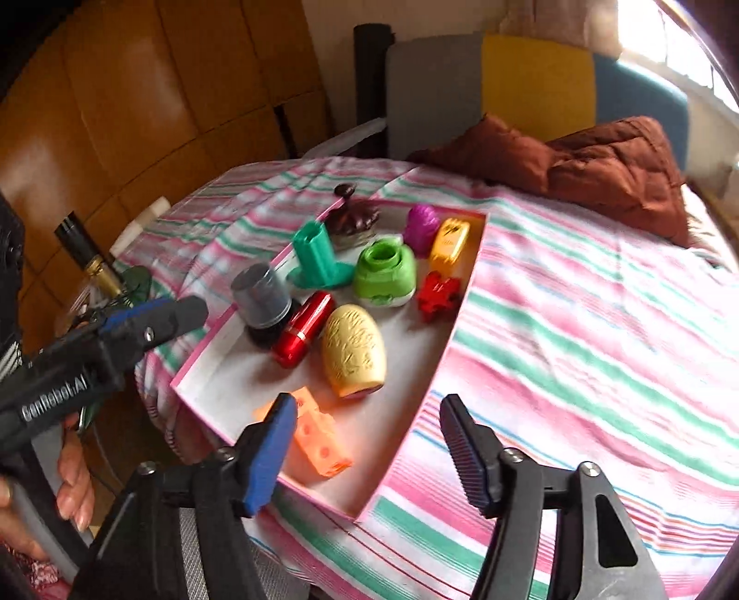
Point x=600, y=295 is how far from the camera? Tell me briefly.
218 mm from the camera.

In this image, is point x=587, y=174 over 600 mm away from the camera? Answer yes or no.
no

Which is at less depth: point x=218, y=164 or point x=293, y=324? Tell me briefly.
point x=293, y=324

